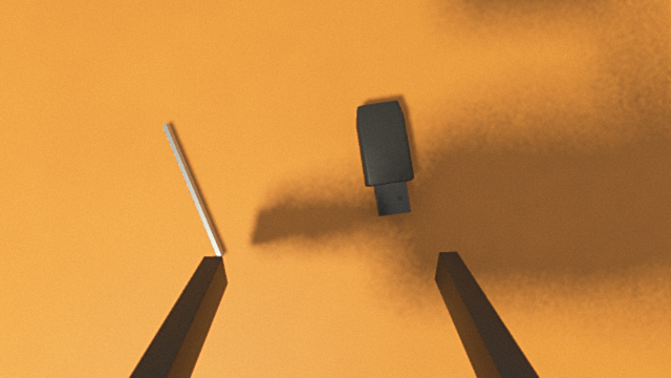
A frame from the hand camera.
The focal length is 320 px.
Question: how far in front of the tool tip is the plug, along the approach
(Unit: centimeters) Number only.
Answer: 2.9

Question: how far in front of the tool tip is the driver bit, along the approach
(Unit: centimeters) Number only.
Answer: 3.0

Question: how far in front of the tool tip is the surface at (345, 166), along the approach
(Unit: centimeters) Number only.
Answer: 3.5

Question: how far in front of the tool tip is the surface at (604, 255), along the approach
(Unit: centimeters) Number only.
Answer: 1.3

